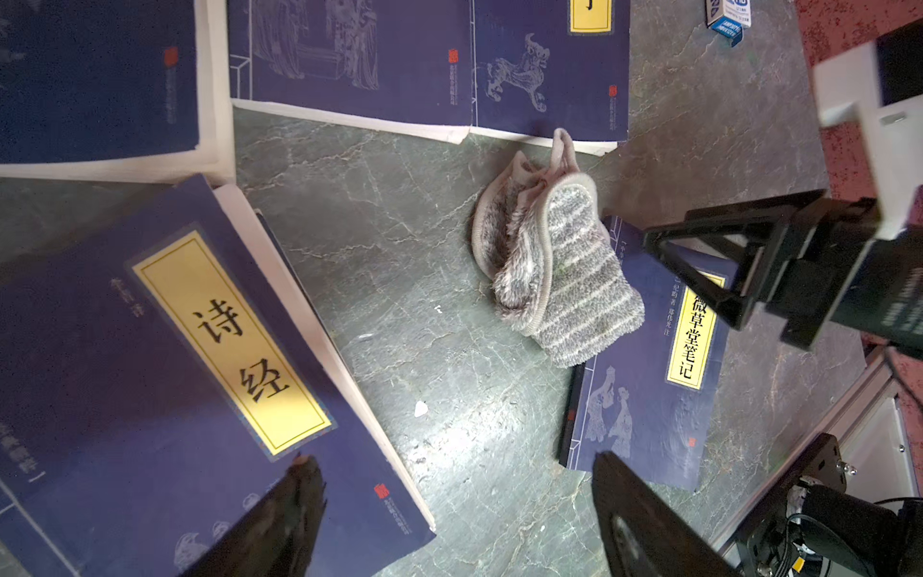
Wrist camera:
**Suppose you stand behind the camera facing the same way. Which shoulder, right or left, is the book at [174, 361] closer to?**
left

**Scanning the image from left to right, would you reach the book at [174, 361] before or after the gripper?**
before

